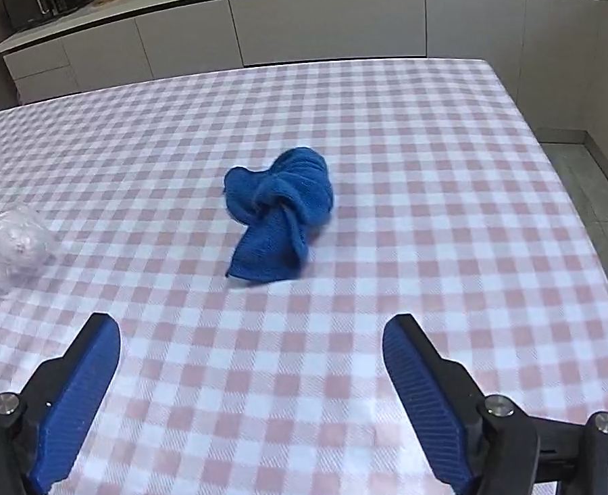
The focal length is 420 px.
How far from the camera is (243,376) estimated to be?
227mm

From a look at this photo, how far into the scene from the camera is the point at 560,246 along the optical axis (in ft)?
0.863

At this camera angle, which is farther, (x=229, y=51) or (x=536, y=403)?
(x=229, y=51)

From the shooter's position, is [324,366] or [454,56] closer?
[324,366]

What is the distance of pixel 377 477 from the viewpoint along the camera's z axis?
180 mm

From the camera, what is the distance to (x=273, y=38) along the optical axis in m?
1.477

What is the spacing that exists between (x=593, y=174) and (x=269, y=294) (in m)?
1.883

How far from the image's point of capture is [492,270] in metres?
0.257

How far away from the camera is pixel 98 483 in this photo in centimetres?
18.1

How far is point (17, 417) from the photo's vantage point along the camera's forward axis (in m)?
0.066

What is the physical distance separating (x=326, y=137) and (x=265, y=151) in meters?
0.060

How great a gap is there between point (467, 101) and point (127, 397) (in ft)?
1.383

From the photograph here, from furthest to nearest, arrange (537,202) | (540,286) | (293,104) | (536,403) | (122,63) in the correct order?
(122,63) → (293,104) → (537,202) → (540,286) → (536,403)

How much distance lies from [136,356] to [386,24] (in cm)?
152.8

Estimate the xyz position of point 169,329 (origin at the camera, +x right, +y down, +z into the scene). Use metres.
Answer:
(-0.085, 0.054, 0.252)

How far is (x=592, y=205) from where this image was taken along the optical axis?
1.414 meters

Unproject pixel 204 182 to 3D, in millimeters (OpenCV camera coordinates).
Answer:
(-88, -58, 357)

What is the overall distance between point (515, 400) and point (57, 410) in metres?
0.215

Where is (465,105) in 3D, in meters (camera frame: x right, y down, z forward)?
(0.178, -0.147, 0.403)

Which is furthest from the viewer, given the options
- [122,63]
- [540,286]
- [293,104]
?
[122,63]

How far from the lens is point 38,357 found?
0.240m

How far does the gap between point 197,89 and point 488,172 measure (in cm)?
37.2
